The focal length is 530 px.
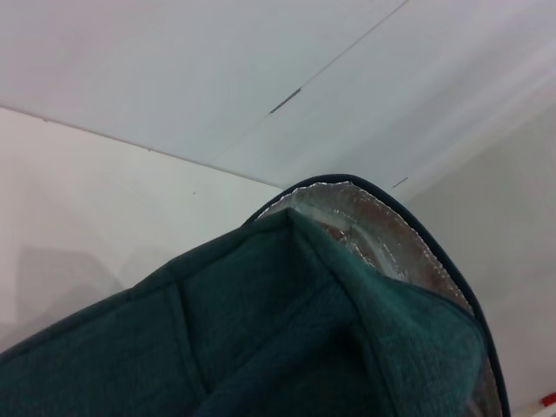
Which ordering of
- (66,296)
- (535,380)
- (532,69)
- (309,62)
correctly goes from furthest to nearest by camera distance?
(535,380) → (532,69) → (309,62) → (66,296)

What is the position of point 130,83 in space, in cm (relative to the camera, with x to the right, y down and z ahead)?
(-11.8, -10.6, 44.2)

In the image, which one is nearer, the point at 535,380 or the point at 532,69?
the point at 532,69

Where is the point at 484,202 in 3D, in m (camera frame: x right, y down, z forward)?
(0.587, -0.023, 1.478)

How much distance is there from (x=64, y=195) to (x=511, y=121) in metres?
1.153

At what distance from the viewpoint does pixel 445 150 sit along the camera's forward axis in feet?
3.933

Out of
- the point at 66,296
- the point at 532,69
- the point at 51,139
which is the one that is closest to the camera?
the point at 66,296

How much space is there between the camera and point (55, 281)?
338 mm

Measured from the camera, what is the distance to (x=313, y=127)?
707mm

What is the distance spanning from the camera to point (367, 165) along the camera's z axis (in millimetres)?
999

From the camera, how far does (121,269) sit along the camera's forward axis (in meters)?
0.403

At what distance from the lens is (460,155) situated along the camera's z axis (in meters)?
1.344

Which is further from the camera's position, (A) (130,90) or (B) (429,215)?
(B) (429,215)

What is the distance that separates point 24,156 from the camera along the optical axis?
38.4 cm

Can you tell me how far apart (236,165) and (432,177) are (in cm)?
85.4

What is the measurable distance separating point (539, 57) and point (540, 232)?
2.189 feet

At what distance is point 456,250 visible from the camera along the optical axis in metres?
1.512

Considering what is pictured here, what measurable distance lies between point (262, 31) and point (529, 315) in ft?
4.262

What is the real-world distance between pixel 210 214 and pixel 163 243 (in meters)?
0.129

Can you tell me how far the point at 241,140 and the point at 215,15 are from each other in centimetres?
23.6

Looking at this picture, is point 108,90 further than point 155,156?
No

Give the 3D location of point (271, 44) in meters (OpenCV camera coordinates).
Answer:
(-0.001, -0.152, 0.485)

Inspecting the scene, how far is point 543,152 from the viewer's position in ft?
4.643
